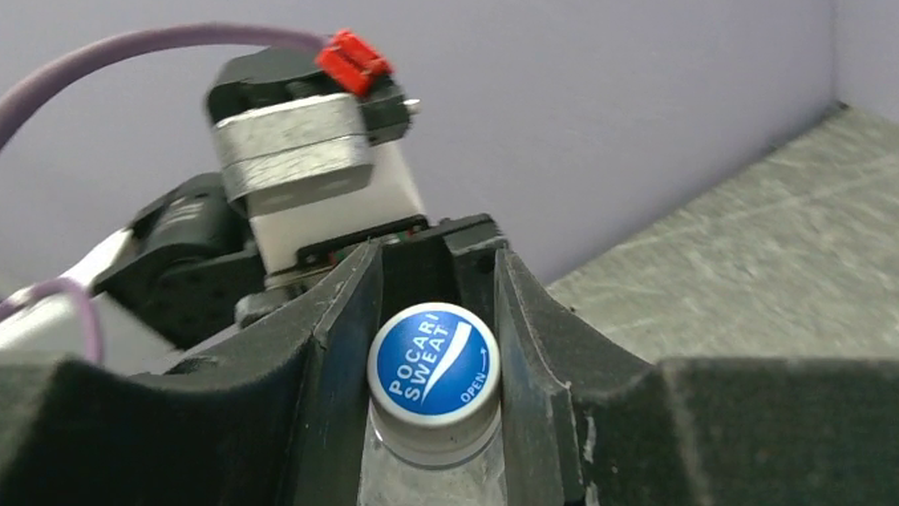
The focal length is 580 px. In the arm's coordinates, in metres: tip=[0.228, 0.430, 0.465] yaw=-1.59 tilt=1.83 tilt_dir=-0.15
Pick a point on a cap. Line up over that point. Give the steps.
Cap: at (432, 356)
Where the gripper would land: below the image
Error right in the image: about 0.001 m
Error up in the image: about -0.033 m, ignoring height (the point only appears above the landing spot because of the viewpoint)
Image right, in the arm's axes = (cos(yaw), sin(yaw)) = (cos(-1.59), sin(-1.59)) = (-0.019, -1.000)
Image up, in the arm's axes = (-sin(yaw), cos(yaw)) = (1.000, -0.019)
Move = error right * image right + error up * image up = 0.001 * (-0.019, -1.000) + (-0.033) * (1.000, -0.019) = (-0.033, 0.000) m
Goal = tip + move = (0.228, 0.430) + (-0.033, 0.000) = (0.195, 0.430) m
Distance to move = sqrt((-0.033)^2 + 0.000^2) = 0.033 m
Already lined up (within 0.02 m)? 0.033 >= 0.02, so no
